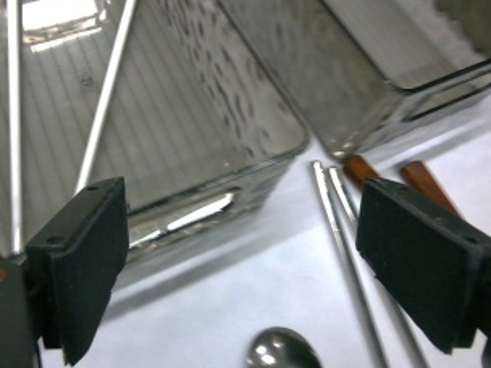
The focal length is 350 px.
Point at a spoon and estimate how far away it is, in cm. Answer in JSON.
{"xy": [281, 349], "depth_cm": 18.0}
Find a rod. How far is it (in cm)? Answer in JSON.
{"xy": [100, 115], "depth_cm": 23.0}
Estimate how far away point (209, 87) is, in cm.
24.0
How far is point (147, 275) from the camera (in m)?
0.193
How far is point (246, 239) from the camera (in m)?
0.208
